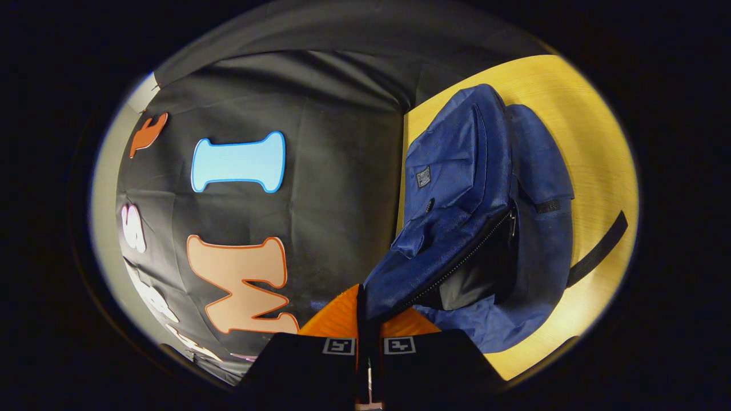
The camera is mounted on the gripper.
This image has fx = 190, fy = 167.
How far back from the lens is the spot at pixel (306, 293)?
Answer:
461 mm or so.
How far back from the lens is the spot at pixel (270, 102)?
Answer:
402 mm or so.
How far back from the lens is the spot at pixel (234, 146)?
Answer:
383 mm or so.
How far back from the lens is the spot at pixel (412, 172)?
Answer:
373 mm or so.
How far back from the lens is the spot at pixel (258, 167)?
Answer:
409 mm or so.
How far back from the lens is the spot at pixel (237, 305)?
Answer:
369 mm or so.
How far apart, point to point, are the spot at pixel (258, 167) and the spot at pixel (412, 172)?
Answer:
Roughly 385 mm in a straight line.
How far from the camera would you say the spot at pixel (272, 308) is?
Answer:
I'd estimate 409 mm.
